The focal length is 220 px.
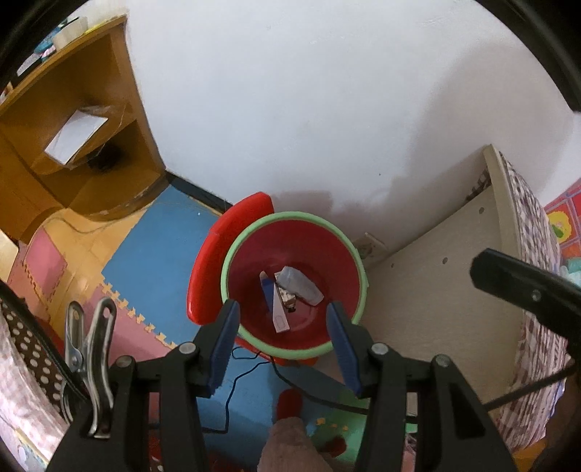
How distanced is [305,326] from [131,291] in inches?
27.51

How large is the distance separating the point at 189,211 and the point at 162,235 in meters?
0.155

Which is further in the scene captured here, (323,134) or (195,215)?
(195,215)

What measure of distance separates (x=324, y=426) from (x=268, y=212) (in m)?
0.846

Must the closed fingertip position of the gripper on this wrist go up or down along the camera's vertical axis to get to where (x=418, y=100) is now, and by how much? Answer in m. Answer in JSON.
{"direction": "up", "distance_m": 0.252}

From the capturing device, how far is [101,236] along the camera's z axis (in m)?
0.793

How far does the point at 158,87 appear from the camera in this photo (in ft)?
1.369

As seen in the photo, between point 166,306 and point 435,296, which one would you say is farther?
point 166,306

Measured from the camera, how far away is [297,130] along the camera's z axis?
1.308 ft

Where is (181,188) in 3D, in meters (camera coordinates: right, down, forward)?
(-0.444, -0.267, 0.895)

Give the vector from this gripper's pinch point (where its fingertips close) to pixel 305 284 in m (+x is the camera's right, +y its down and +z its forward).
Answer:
(0.064, 0.059, 0.445)

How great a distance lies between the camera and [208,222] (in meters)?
0.898

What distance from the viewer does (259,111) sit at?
0.394 metres

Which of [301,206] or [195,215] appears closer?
[301,206]

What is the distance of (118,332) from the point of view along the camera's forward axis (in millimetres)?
676

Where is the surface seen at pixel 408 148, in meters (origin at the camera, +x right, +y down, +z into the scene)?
(0.217, -0.171, 0.309)

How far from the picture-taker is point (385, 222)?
495mm

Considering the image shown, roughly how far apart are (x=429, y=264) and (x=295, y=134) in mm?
364

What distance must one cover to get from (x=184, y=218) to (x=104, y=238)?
0.425 meters

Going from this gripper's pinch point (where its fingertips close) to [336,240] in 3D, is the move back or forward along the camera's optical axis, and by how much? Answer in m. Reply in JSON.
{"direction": "forward", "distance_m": 0.270}

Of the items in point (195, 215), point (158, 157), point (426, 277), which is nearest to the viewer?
point (426, 277)

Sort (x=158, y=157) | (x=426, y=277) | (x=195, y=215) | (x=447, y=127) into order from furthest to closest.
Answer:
(x=195, y=215) → (x=158, y=157) → (x=426, y=277) → (x=447, y=127)

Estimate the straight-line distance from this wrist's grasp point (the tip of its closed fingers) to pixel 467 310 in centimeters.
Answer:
25.9

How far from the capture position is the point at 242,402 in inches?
26.58

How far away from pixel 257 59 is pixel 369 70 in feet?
0.629

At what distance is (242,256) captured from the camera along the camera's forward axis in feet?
1.354

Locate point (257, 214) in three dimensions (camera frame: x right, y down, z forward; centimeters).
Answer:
(-4.6, -6.5, 42.1)
